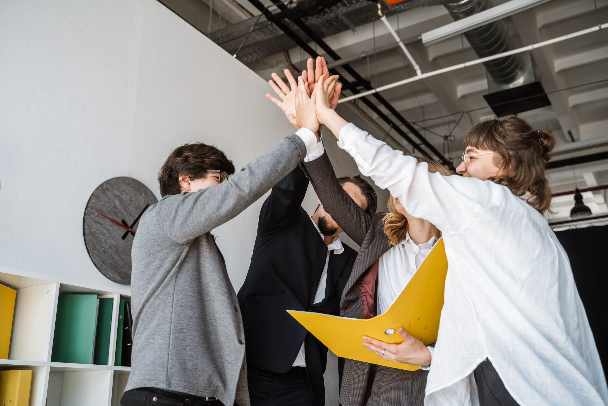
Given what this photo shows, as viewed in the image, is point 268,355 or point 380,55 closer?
point 268,355

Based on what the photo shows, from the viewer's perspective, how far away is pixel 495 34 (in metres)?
4.32

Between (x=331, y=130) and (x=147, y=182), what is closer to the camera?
(x=331, y=130)

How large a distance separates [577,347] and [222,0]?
4416 mm

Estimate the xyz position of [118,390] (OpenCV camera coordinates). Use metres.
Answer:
(-0.91, 0.92, 2.39)

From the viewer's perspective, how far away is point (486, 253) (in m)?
1.08

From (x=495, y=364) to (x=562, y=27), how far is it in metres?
5.24

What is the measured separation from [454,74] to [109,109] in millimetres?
4570

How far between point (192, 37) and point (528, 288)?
3.02 meters

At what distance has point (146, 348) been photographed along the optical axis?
4.33 feet

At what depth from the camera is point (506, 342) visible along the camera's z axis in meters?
1.02

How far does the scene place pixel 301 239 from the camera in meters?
2.05

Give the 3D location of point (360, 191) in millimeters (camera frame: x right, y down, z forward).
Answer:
(286, -57, 2469)

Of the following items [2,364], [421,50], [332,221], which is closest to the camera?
[2,364]

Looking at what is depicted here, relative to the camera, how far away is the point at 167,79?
3.15 metres

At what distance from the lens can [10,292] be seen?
1.94 meters

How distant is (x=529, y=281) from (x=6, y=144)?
86.8 inches

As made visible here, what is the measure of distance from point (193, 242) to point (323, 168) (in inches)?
22.6

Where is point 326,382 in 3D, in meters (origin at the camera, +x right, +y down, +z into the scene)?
(0.20, 1.55, 4.21)

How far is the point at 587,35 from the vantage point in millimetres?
5199

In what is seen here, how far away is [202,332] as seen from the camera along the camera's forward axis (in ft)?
4.49

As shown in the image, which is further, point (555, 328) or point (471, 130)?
point (471, 130)

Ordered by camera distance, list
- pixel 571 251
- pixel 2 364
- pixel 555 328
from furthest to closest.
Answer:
pixel 571 251, pixel 2 364, pixel 555 328
